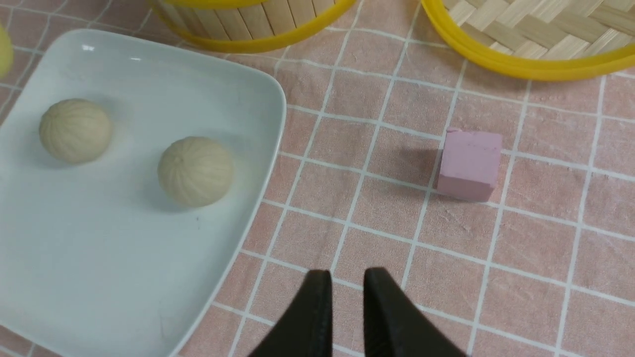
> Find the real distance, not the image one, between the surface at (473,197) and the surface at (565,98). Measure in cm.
10.3 cm
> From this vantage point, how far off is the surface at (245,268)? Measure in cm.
31.9 cm
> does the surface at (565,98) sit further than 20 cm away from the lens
Yes
